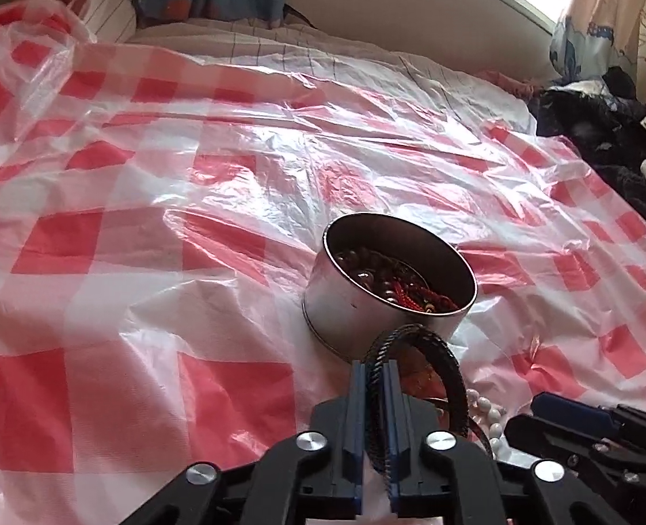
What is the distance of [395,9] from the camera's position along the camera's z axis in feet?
2.970

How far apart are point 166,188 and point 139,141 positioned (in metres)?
0.108

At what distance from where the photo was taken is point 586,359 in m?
0.223

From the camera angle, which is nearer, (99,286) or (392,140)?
(99,286)

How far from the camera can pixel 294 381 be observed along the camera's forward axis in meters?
0.165

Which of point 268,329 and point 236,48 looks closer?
point 268,329

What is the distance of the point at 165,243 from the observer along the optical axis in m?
0.191

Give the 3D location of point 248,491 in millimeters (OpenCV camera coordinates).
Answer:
(-17, 47, 62)

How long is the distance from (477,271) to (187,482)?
0.886 ft

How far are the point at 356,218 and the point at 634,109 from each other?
94.1cm

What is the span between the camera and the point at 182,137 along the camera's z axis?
31.6cm

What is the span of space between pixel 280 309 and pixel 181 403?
7.8 cm

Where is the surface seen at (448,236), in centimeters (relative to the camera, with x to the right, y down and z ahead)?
(11.0, -2.4, 30.1)

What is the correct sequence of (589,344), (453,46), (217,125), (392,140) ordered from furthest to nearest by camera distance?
(453,46) → (392,140) → (217,125) → (589,344)

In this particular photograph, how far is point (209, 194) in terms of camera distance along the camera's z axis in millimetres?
257

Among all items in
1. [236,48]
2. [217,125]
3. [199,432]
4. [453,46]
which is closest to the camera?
[199,432]

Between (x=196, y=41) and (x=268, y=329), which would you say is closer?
(x=268, y=329)

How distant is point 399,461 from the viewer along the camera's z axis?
0.234 ft

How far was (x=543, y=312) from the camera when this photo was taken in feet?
0.824

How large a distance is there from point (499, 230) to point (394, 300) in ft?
0.612

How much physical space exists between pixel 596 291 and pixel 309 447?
0.349 metres

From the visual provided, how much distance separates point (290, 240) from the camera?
249 millimetres

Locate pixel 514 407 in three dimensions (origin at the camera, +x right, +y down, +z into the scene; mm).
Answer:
(122, 94, 192)
